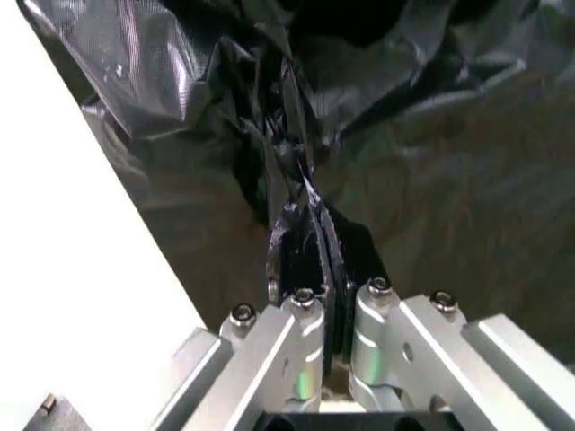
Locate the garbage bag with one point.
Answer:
[297, 183]

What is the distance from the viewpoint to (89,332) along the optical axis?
40.1 cm

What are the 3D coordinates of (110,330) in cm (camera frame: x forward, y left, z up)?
(38.7, 23.4, -11.6)

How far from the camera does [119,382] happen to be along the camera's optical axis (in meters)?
0.435

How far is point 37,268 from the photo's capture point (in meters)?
0.373

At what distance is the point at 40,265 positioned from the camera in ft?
1.210

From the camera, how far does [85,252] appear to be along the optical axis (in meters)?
0.330

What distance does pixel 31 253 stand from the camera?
36.2cm

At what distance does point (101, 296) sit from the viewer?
35.9 centimetres

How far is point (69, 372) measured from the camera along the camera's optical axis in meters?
0.453
